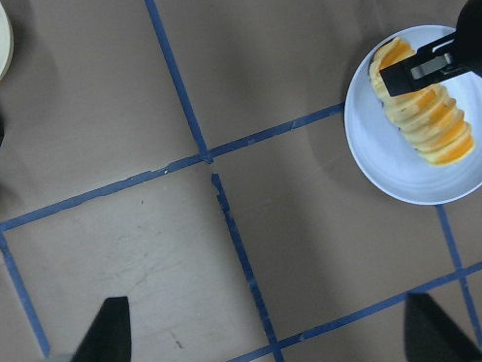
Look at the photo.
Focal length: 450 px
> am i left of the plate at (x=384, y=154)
yes
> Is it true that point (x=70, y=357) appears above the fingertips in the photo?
no
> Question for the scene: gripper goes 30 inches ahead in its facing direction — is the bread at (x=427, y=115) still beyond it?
no
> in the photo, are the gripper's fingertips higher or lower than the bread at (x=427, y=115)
lower
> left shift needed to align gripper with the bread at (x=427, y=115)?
no
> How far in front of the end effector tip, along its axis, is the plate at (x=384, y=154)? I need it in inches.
14.3 inches
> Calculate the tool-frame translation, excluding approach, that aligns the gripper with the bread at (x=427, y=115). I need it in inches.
7.6 inches right, 2.0 inches up
